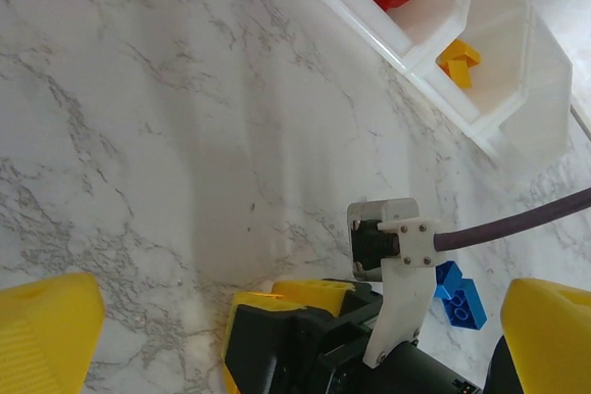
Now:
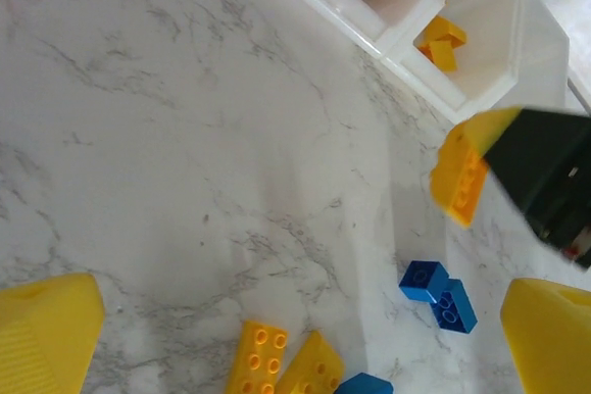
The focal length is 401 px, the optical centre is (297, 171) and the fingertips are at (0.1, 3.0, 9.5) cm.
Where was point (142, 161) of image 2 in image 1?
[201, 152]
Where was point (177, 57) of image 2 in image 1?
[232, 62]
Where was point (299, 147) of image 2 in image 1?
[332, 149]
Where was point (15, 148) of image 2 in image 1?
[100, 133]
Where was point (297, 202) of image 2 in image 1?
[330, 199]
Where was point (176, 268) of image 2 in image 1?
[226, 250]
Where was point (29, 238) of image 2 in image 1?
[108, 212]
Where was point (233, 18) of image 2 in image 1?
[279, 31]
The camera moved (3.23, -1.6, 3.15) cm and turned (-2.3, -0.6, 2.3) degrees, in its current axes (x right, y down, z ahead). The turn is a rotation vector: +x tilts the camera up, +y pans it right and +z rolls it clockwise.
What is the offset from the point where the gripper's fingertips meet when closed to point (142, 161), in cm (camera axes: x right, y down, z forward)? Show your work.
Match in image 1: (201, 152)
Lens distortion: small
Corrected for the turn = (201, 152) rotated by (2.3, 0.6, -2.3) degrees = (204, 140)
Disparity in x = 204 - 142 = 62 px
Pixels from centre = 204 - 297 = -93 px
Depth = (focal length · move right - pixels from centre · move ahead) / disparity = (401 · 3.23 - (-93) · 3.15) / 62 = (1295.23 - (-292.95)) / 62 = 1588.18 / 62 = 25.6 cm
Right of the camera = (x - centre x) · depth / focal length = (142 - 297) · 25.6 / 401 = -9.9 cm
Down from the camera = (y - centre y) · depth / focal length = (161 - 171) · 25.6 / 401 = -0.6 cm
From the fingertips = (right, down, depth) - fingertips = (-9.9, -0.6, 25.6) - (0.1, 3.0, 9.5) = (-10.0, -3.6, 16.1) cm
If I closed now, would that point be between the fingertips? no
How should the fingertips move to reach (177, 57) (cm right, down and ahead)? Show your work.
Match in image 1: (232, 62)
Lens distortion: small
Corrected for the turn = (232, 62) rotated by (2.3, 0.6, -2.3) degrees = (231, 47)
Disparity in x = 231 - 177 = 54 px
Pixels from centre = 231 - 297 = -66 px
Depth = (focal length · move right - pixels from centre · move ahead) / disparity = (401 · 3.23 - (-66) · 3.15) / 54 = (1295.23 - (-207.9)) / 54 = 1503.13 / 54 = 27.8 cm
Right of the camera = (x - centre x) · depth / focal length = (177 - 297) · 27.8 / 401 = -8.3 cm
Down from the camera = (y - centre y) · depth / focal length = (57 - 171) · 27.8 / 401 = -7.9 cm
From the fingertips = (right, down, depth) - fingertips = (-8.3, -7.9, 27.8) - (0.1, 3.0, 9.5) = (-8.4, -10.9, 18.3) cm
If I closed now, would that point be between the fingertips? no
